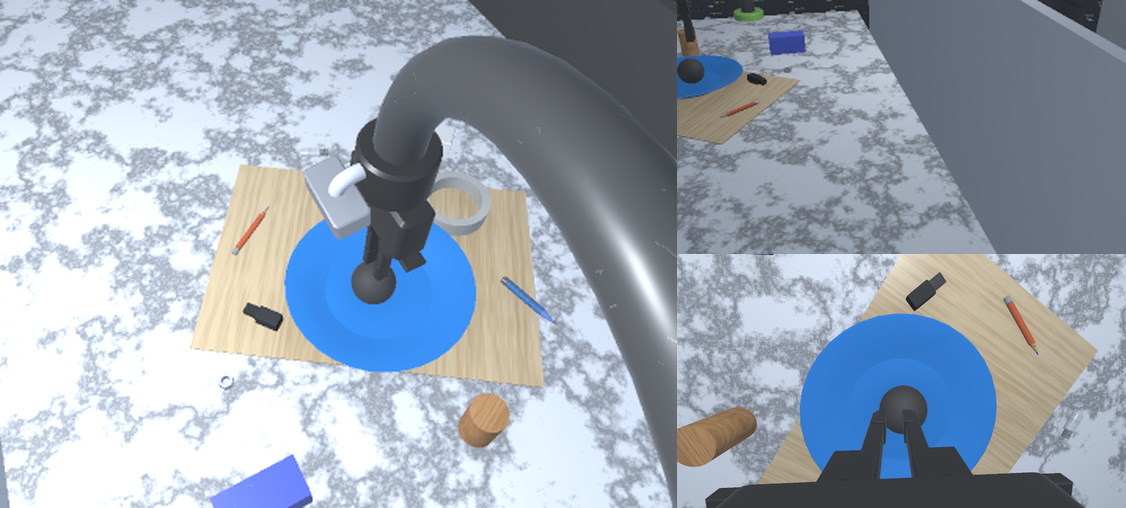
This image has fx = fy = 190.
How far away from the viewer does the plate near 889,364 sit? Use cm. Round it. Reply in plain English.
Roughly 25 cm.
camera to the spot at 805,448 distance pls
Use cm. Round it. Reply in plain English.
Roughly 26 cm.
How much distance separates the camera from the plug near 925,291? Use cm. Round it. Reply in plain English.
About 23 cm from the camera.
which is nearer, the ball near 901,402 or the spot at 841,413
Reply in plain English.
the ball near 901,402
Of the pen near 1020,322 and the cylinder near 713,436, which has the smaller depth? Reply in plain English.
The cylinder, it seems.
